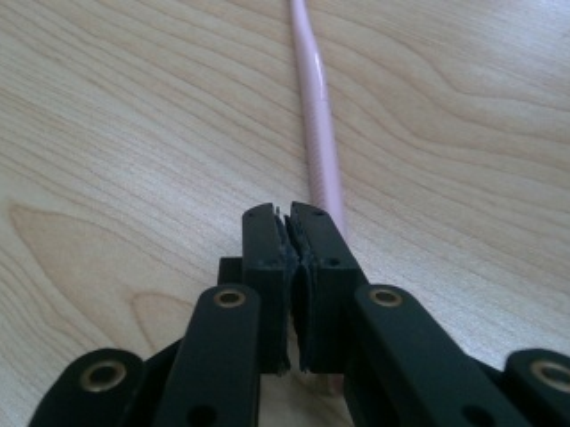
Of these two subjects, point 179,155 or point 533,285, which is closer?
point 533,285

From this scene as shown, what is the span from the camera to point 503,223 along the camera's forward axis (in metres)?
0.120

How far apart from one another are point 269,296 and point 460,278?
6.5 cm

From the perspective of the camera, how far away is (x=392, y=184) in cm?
12.7

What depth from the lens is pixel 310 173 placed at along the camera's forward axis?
12.8 cm

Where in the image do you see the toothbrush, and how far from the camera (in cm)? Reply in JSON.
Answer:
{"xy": [321, 141], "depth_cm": 13.1}

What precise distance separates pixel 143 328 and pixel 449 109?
0.123 metres

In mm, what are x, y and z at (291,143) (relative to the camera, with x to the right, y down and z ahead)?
(2, -24, 134)

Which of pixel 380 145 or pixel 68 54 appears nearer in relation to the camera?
pixel 380 145

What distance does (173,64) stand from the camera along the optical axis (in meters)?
0.151

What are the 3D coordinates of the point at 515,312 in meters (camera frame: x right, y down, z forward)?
(0.061, 0.027, 0.110)

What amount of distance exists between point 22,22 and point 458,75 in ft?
0.613

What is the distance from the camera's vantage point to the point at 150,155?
133mm

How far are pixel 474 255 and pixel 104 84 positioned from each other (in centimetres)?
14.4

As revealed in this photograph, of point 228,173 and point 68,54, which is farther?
point 68,54

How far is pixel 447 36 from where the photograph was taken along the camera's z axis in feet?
0.503

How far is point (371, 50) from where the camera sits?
15.1 cm

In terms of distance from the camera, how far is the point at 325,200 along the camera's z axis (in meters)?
0.121
